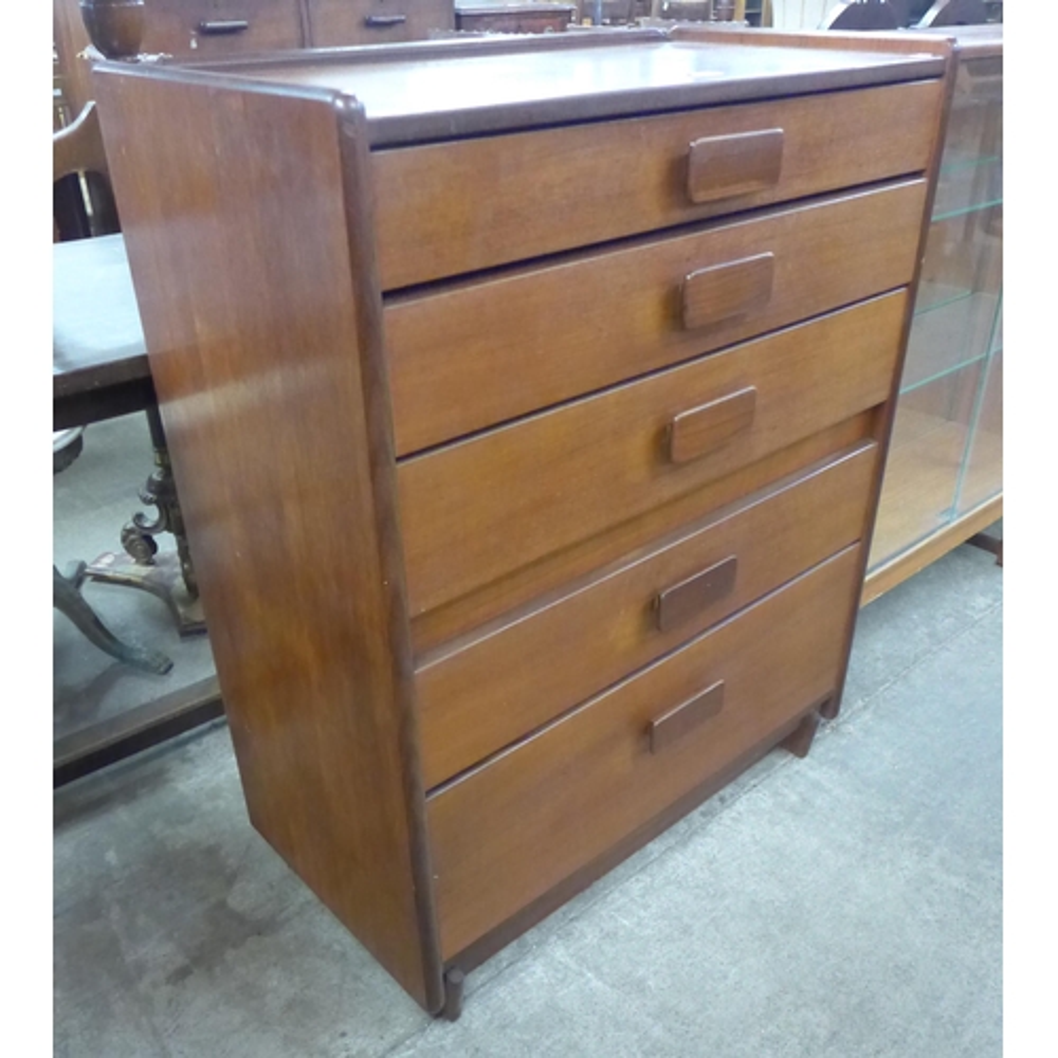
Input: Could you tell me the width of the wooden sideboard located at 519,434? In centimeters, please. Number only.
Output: 74
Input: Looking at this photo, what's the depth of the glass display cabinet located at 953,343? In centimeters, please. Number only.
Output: 227
